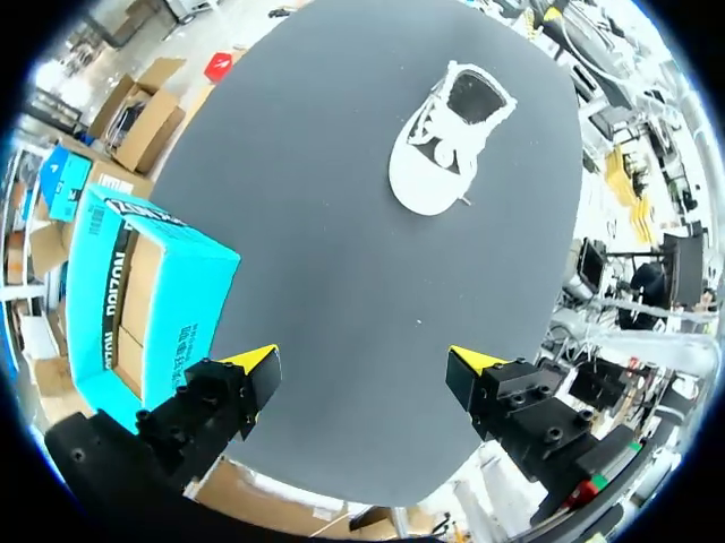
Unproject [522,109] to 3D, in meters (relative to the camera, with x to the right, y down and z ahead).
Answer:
(0.294, -0.292, 0.301)

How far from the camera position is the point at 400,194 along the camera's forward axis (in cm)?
27.3

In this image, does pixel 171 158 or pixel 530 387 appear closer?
pixel 530 387

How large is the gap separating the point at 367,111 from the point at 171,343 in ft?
1.221

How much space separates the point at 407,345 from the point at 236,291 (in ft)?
0.762

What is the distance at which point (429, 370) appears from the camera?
0.293 metres

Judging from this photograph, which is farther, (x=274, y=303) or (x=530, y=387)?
(x=274, y=303)

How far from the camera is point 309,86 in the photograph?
28.0cm

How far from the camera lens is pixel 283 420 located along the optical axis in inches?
11.11

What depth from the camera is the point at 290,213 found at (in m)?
0.282

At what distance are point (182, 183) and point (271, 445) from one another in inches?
16.98

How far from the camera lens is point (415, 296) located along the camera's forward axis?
0.956 ft

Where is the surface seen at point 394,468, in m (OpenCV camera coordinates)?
(0.050, 0.343, 0.291)

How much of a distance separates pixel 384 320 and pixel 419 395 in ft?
0.410

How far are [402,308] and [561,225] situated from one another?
0.317 m

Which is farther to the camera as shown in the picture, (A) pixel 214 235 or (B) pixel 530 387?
(A) pixel 214 235

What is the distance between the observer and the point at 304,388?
28.4 cm

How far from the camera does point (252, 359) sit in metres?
0.086

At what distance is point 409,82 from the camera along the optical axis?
0.945ft

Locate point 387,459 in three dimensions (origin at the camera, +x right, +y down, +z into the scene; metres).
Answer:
(0.037, 0.315, 0.291)

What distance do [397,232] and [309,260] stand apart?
11.1 cm
